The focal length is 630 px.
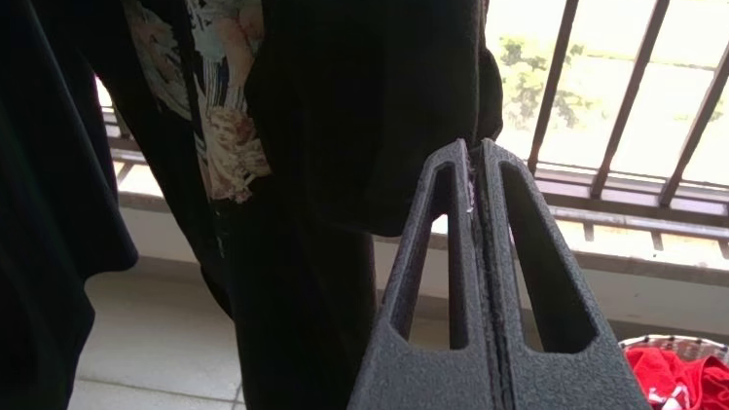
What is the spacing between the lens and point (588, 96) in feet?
3.339

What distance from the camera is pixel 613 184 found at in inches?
44.45

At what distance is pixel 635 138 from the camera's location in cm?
106.5

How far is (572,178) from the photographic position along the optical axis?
113.7 centimetres

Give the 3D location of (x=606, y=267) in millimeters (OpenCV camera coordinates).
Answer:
(435, 112, 1113)

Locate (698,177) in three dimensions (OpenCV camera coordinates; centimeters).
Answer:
(61.0, -5.0, 111.1)

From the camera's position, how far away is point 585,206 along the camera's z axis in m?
1.127

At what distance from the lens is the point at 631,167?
43.96 inches

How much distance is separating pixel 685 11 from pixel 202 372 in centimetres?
104.7

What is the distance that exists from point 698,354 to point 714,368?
0.045 metres

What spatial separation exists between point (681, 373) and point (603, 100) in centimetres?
44.4

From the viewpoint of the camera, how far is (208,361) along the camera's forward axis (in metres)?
1.256

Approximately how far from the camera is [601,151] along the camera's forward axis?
1.096 metres

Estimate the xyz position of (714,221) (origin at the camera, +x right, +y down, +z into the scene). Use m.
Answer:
(0.633, 0.030, 1.097)

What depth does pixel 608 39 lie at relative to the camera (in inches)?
36.70
